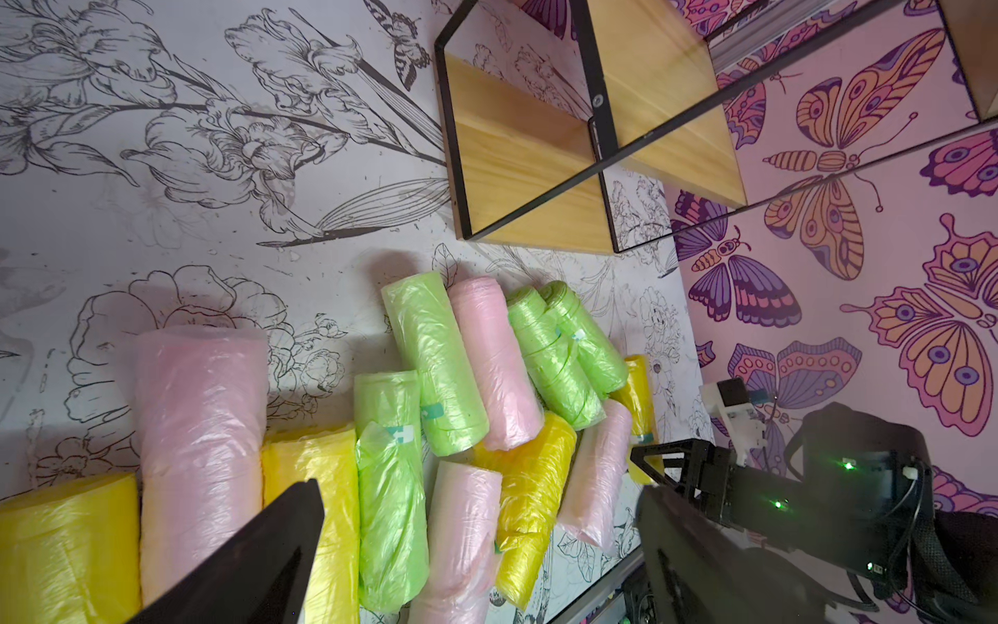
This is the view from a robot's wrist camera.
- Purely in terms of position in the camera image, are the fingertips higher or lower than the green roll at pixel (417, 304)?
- lower
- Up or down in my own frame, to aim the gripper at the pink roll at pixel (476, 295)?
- down
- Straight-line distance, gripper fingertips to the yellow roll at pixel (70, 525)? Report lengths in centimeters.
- 17.7cm
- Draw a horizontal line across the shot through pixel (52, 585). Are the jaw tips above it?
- yes
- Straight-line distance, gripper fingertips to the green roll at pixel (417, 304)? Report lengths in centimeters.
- 18.3cm
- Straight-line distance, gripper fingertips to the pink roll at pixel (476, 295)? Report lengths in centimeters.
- 21.7cm
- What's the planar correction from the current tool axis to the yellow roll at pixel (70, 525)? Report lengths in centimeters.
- left: 16.8cm; down: 5.1cm
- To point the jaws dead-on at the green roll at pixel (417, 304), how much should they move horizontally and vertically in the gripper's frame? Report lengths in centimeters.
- left: 4.9cm; down: 3.0cm
